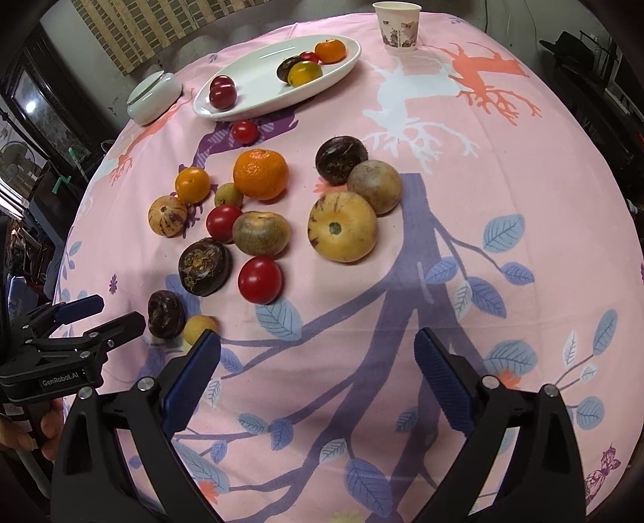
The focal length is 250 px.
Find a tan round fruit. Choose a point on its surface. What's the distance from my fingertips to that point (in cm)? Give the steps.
Where the fingertips would meet: pixel (321, 331), depth ≈ 12.9 cm
Tan round fruit: pixel (343, 224), depth ≈ 14.8 cm
Ahead = object depth - fingertip depth = 14.8 - 12.9 = 1.9 cm
Right of the fingertips ≈ 1.3 cm
Down from the fingertips ≈ -6.0 cm
Straight-line distance = √(ahead² + right² + down²) = √(1.9² + 1.3² + (-6.0)²) = 6.4 cm
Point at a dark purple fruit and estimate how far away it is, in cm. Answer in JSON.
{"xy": [338, 155], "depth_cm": 16.6}
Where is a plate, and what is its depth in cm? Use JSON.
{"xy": [262, 93], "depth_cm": 28.0}
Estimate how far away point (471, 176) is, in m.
0.17
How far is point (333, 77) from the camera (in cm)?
22.2
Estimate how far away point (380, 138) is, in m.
0.20
